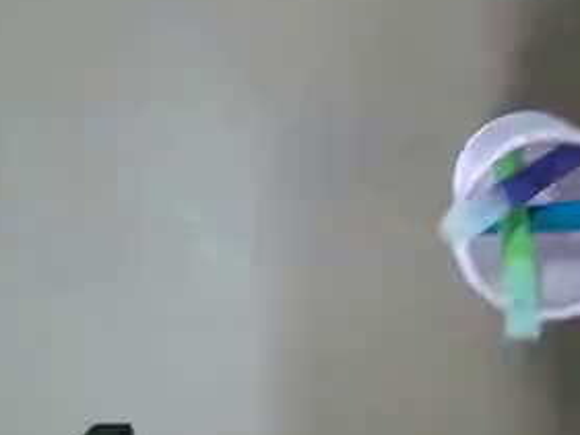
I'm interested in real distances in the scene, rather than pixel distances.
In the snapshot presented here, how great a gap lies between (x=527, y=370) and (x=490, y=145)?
153mm

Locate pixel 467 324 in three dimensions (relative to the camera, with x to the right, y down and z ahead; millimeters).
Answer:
(106, 64, 470)

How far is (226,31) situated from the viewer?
0.450 m

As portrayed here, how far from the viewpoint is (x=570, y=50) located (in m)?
0.420

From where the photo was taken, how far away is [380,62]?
440mm

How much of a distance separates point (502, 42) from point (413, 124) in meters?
0.067

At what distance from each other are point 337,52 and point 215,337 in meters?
0.186

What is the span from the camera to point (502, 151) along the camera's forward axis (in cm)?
35.0

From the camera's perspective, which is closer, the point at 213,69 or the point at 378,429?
the point at 213,69

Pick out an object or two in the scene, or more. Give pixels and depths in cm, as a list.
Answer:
- green pen (521, 273): 36.5 cm
- light blue pen (562, 217): 36.8 cm
- darker blue pen (545, 170): 39.7 cm

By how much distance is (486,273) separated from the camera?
37.2cm

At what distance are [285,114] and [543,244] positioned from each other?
163mm

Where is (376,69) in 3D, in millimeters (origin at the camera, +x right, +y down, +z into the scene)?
(48, -83, 441)

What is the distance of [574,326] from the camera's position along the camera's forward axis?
46.0cm

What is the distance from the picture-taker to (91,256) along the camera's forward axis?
19.61 inches

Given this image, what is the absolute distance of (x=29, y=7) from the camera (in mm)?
465

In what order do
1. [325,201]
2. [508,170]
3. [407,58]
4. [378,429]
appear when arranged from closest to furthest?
[508,170] → [407,58] → [325,201] → [378,429]

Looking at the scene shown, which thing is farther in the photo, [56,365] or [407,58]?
[56,365]
